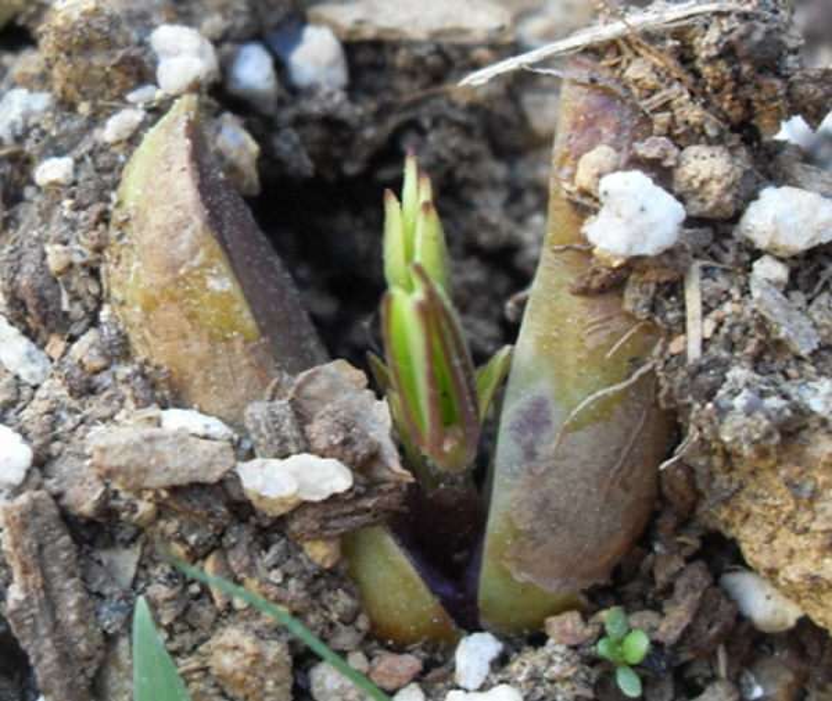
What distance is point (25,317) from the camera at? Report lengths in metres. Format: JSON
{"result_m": 0.112}
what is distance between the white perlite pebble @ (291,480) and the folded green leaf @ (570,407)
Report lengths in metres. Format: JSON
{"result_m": 0.021}
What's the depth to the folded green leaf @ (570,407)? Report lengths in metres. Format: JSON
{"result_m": 0.105}
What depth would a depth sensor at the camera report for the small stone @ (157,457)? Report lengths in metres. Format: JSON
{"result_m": 0.099}
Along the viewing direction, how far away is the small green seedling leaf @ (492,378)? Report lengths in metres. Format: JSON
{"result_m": 0.109}
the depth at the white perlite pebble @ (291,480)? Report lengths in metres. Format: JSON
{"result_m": 0.101}
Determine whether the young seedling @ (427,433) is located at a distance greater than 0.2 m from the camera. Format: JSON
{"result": false}
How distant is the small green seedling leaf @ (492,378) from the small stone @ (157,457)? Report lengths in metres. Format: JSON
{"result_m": 0.026}
